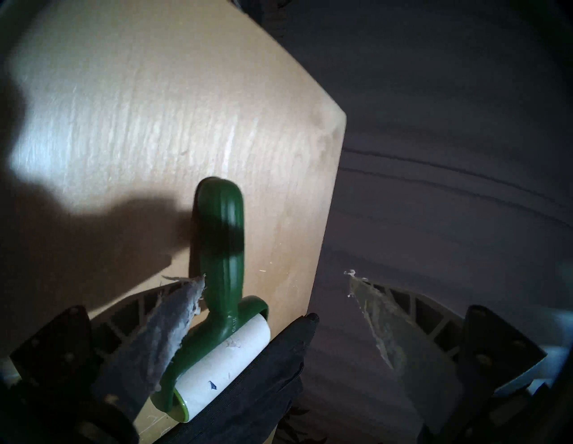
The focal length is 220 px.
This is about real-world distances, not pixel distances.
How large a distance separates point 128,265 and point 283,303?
27.4cm

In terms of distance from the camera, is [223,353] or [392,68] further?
[392,68]

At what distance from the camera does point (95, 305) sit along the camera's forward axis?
0.312 feet

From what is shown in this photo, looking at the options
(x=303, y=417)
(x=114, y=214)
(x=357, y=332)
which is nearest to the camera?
(x=114, y=214)

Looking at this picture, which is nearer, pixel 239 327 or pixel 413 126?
pixel 239 327

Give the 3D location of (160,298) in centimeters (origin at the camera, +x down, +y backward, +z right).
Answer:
(3.0, -8.1, -4.8)

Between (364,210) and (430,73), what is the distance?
2.136ft

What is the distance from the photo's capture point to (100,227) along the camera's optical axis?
9.2 cm

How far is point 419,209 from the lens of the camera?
0.898 m

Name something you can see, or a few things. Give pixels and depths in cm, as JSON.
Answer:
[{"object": "lint roller", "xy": [217, 356], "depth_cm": 14.6}]

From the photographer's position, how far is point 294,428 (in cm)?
122.9

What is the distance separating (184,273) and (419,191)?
995 millimetres

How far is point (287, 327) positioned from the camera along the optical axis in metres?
0.393

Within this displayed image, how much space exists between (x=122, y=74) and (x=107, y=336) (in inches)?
4.16

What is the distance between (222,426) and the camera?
0.243 m

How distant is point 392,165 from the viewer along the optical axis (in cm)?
91.0

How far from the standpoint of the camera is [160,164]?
112 millimetres

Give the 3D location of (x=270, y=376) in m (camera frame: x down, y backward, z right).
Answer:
(0.270, -0.350, -0.021)
